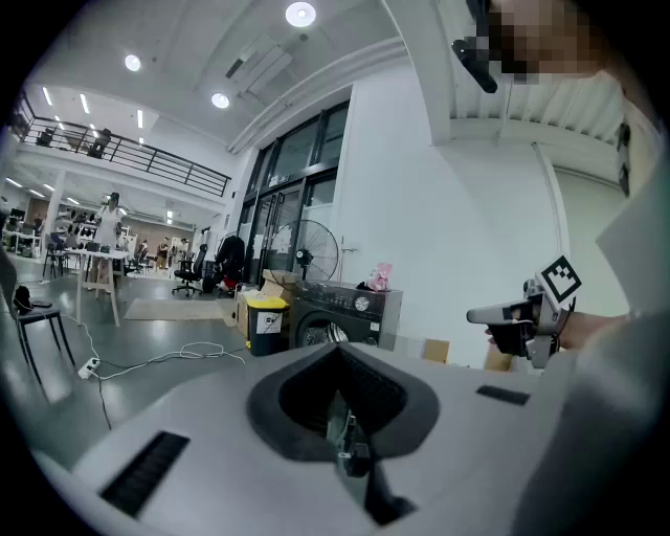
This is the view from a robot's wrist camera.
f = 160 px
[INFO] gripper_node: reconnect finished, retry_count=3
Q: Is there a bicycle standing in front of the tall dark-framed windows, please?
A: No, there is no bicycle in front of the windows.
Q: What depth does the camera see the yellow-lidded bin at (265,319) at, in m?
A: 1.36 m
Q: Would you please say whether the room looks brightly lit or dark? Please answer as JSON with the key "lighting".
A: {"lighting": "brightly lit"}
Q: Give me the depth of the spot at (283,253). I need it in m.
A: 2.72 m
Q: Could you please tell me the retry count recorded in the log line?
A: The recorded retry count is 3.
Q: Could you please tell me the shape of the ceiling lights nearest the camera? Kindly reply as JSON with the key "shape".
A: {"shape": "round"}
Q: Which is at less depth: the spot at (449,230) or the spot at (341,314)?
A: the spot at (341,314)
